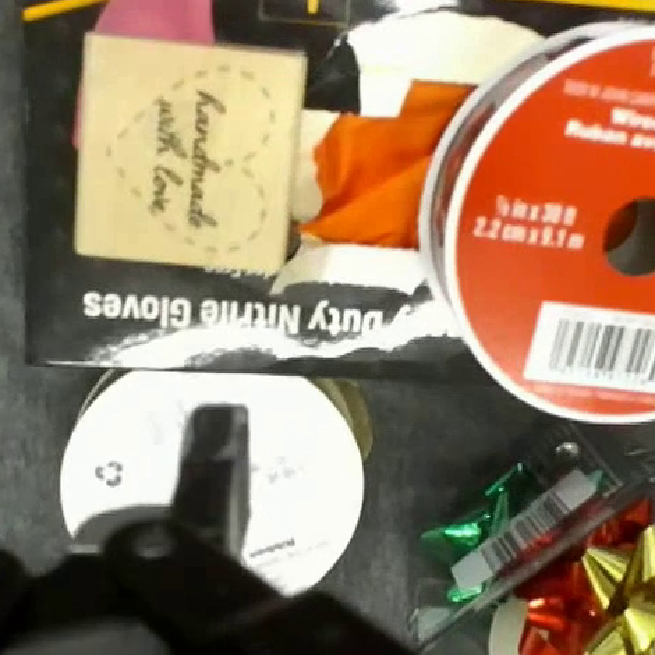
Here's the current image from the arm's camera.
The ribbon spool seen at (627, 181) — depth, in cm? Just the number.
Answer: 24.7
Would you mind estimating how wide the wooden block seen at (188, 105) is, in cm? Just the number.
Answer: 5.0
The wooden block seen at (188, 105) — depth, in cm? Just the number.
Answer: 23.7
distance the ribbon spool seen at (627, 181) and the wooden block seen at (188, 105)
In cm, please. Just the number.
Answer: 10.6
